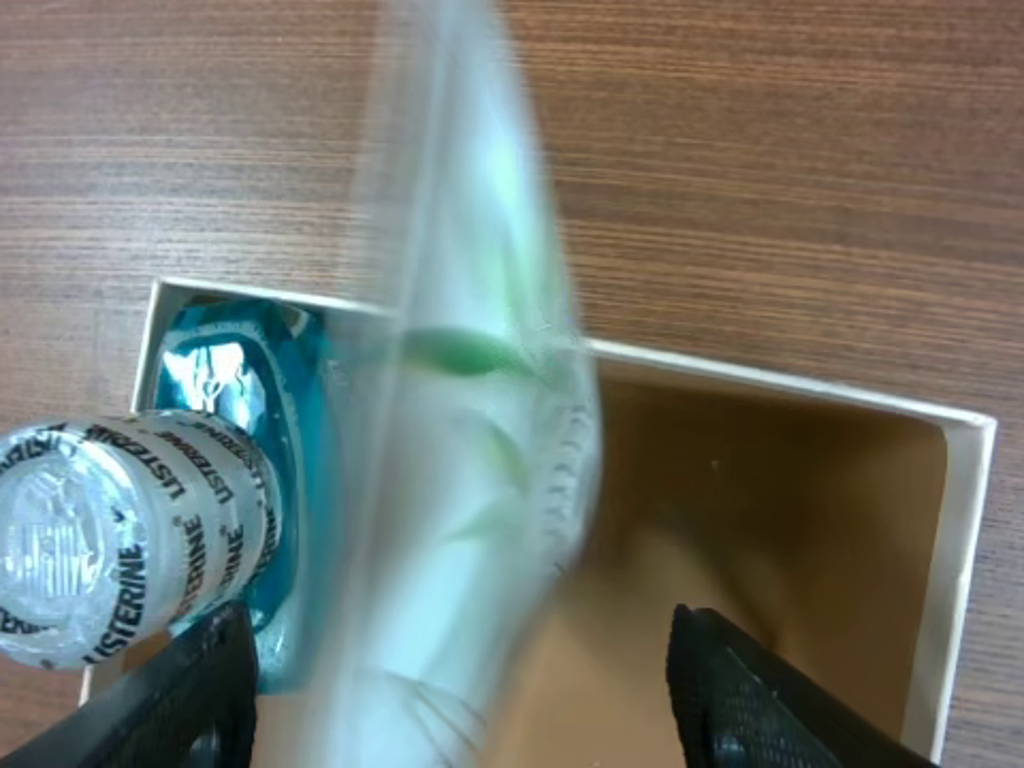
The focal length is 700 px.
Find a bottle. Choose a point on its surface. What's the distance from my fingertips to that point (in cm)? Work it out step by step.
Where the fingertips would meet: pixel (478, 636), depth ≈ 9.5 cm
Bottle: pixel (114, 525), depth ≈ 8.2 cm
Forward = object depth - fingertip depth = 8.2 - 9.5 = -1.3 cm
Right of the fingertips ≈ -4.4 cm
Down from the fingertips ≈ -1.8 cm
Straight-line distance = √(forward² + right² + down²) = √((-1.3)² + (-4.4)² + (-1.8)²) = 4.9 cm
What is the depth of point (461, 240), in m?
0.254
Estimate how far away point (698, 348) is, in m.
0.245
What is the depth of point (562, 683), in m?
0.247
